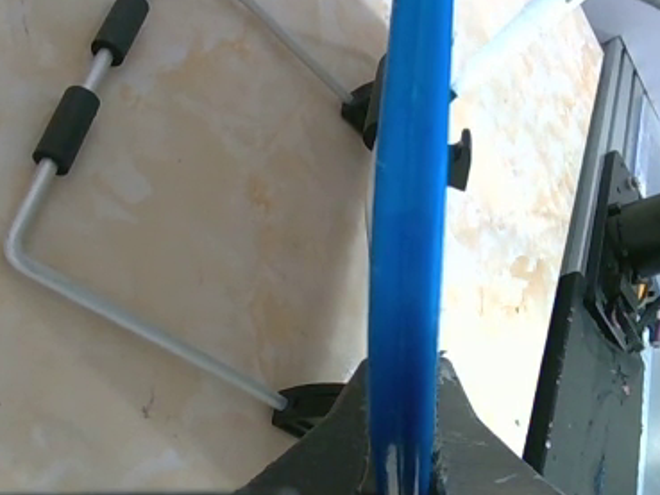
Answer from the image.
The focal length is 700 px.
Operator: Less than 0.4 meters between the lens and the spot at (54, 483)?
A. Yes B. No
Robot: A
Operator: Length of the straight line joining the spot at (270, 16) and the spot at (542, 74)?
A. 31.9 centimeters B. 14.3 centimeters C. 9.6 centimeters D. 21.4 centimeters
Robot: A
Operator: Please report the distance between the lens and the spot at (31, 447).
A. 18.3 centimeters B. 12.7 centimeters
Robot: A
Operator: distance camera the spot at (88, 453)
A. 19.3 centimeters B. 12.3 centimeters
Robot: A
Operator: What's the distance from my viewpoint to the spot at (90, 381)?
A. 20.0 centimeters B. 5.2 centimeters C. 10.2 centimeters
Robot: A
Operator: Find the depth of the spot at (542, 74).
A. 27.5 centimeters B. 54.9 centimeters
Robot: B
